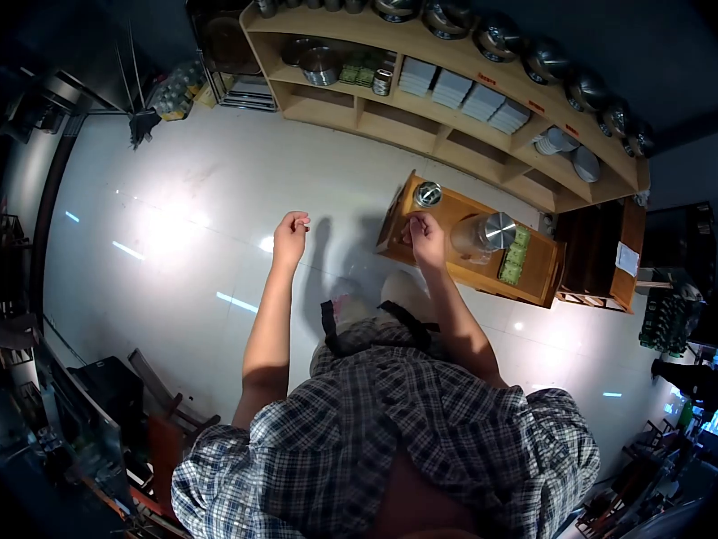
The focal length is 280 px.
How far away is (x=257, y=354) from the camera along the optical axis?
41.0cm

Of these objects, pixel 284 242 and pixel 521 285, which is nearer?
pixel 284 242

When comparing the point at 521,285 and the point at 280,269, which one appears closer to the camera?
the point at 280,269

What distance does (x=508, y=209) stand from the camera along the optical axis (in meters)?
1.51

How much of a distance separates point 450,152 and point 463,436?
5.077ft

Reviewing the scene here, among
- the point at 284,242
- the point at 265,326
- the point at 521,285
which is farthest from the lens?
the point at 521,285

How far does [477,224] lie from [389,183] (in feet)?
2.83

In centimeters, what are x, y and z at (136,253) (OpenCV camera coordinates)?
(-159.5, -9.7, 148.9)

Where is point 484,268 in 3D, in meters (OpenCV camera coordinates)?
(0.415, -0.003, 0.842)

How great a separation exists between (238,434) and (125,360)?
6.791ft

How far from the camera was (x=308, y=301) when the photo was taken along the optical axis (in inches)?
56.95

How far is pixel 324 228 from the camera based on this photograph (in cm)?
146.9

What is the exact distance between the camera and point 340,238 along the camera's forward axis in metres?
1.45

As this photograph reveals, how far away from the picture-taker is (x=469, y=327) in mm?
433

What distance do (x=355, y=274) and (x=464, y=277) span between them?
2.333 ft

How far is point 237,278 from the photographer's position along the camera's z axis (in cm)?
150.9

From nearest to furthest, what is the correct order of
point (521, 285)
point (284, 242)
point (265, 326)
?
1. point (265, 326)
2. point (284, 242)
3. point (521, 285)

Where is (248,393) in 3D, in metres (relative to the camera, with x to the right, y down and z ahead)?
(-0.172, 0.195, 0.375)

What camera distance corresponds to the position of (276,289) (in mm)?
460

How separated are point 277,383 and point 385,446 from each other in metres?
0.26

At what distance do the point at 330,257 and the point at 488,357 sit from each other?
44.49 inches

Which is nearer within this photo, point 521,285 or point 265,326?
point 265,326

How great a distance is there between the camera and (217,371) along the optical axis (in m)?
1.52
